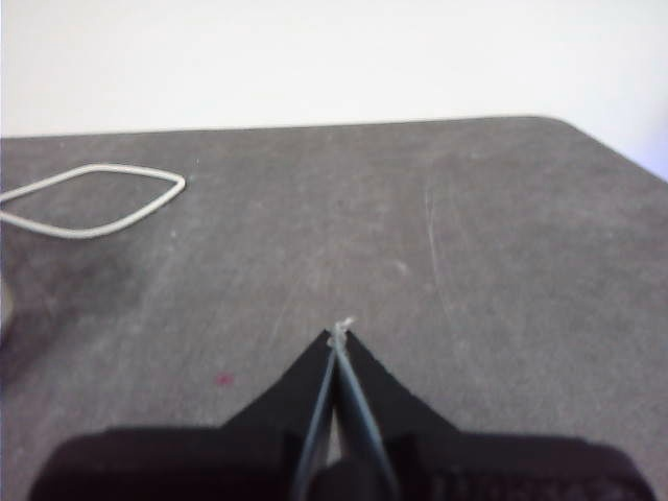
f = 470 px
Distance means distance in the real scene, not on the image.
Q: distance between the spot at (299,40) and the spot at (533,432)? 596 mm
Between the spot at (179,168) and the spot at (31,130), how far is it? 294 mm
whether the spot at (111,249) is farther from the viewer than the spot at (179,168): no
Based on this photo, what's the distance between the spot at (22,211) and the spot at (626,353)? 556 mm
